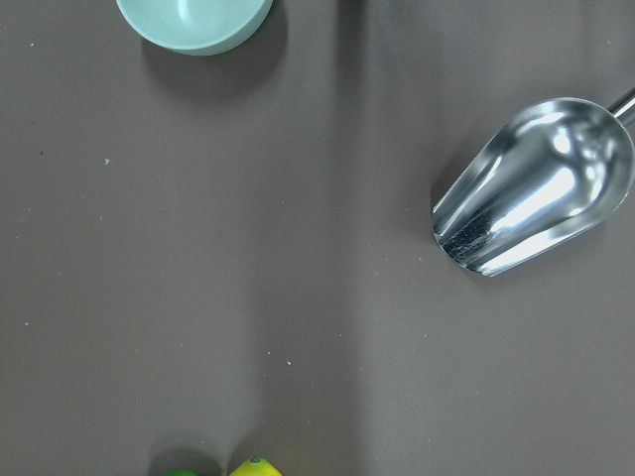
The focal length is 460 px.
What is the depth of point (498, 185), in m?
0.349
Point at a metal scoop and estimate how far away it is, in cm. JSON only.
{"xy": [550, 178], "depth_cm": 34.2}
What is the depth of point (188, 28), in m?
0.401
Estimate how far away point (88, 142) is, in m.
0.425
